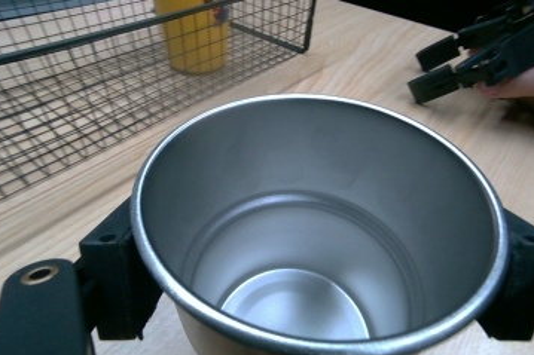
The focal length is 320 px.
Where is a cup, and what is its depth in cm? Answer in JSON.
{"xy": [319, 238], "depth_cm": 11.9}
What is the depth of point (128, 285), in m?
0.066
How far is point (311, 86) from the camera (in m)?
0.323
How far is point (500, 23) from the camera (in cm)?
29.0
